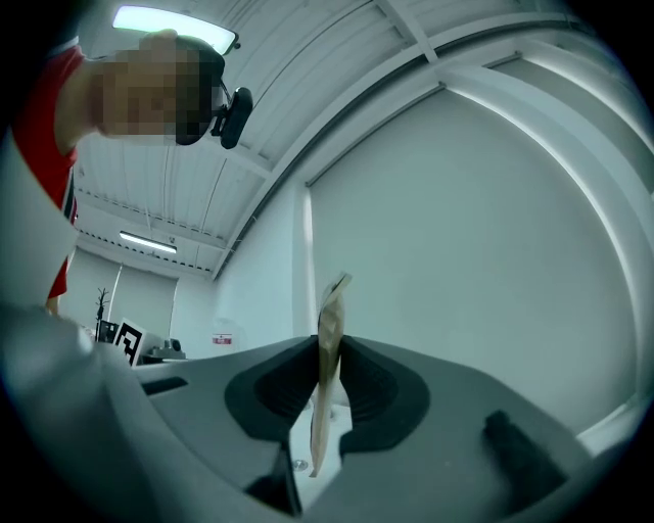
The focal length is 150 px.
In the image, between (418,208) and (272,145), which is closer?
(418,208)

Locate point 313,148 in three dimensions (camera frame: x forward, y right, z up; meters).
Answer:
(1.269, -0.144, 1.061)

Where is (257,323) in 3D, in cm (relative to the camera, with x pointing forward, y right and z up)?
(113.1, -57.7, -50.9)

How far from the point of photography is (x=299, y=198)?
1.29 metres

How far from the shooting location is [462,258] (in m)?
0.47

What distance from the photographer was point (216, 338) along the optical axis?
1.18 metres

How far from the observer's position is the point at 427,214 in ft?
1.99

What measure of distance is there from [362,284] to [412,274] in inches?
9.82

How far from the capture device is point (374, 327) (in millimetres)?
645

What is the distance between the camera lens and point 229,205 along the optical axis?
1.89 meters

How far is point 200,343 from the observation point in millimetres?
2723

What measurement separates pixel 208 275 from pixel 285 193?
3.59 metres

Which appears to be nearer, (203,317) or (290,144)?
(290,144)

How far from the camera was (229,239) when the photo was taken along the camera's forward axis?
230.3cm

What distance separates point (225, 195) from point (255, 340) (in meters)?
1.81

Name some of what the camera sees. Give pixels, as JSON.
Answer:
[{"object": "packet", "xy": [328, 336]}]

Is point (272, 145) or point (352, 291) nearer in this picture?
point (352, 291)

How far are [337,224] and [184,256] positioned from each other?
3.86 metres
